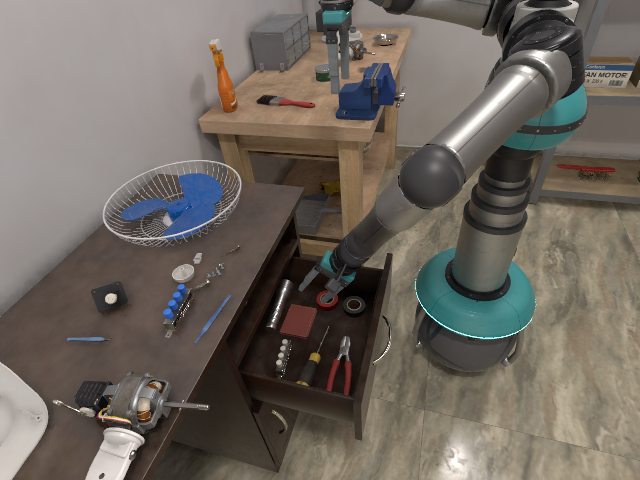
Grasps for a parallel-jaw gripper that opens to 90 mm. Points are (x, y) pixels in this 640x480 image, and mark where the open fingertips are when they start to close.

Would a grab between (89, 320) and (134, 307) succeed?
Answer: No

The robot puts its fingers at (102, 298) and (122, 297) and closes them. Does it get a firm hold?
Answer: No

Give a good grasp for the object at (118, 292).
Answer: [[91, 299], [133, 295]]

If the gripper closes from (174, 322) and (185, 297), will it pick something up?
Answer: No

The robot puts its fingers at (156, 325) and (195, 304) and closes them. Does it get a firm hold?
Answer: Yes

